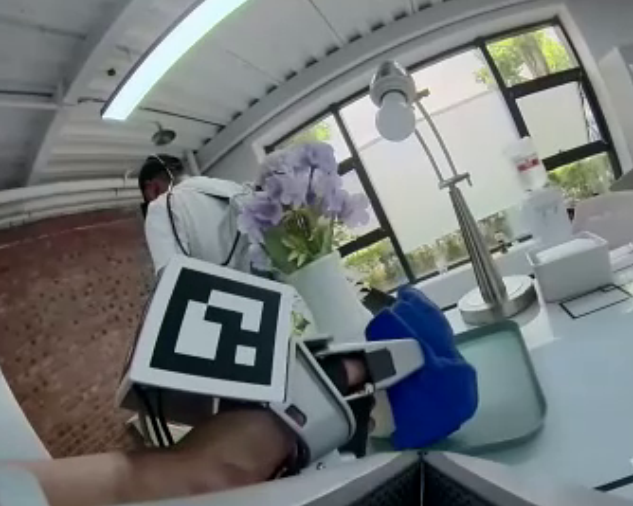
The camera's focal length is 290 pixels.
What distance separates pixel (560, 127) from the camera (centimetres)? No need to be exact. Tell me briefly.
221 centimeters.
Can you see the blue cloth?
Yes
